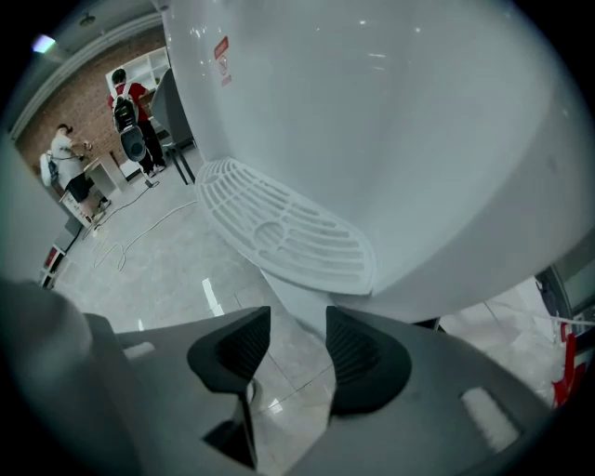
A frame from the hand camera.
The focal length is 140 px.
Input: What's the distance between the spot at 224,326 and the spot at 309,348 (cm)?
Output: 46.1 centimeters
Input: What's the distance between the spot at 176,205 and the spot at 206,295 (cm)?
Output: 83.9 centimeters
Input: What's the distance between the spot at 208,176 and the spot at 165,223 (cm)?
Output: 102.1 centimeters
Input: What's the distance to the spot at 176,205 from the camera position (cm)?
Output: 87.9 centimeters
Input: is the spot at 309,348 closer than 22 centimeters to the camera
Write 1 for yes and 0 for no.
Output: 0
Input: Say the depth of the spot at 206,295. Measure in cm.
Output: 50.0 centimeters
